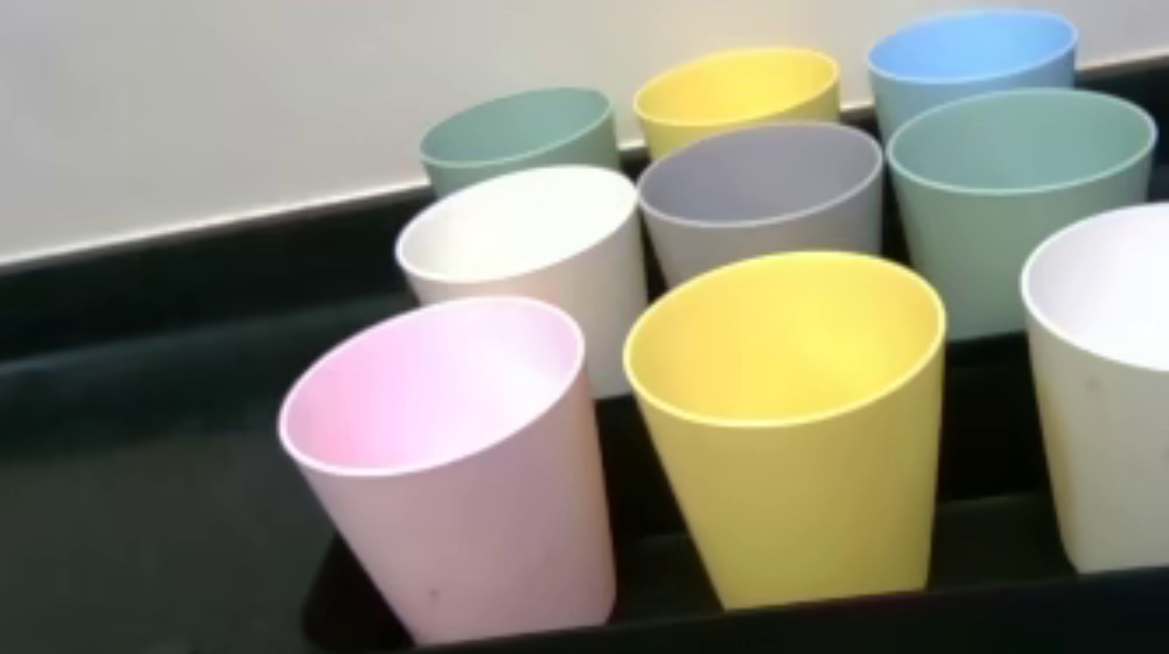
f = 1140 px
> I'm wondering whether the yellow cup located at column 785, row 351 is less wide than 3.6 cm. Answer yes or no.
No.
> Tell me how far into the scene the yellow cup located at column 785, row 351 sits, measured from the camera.
30.1 cm.
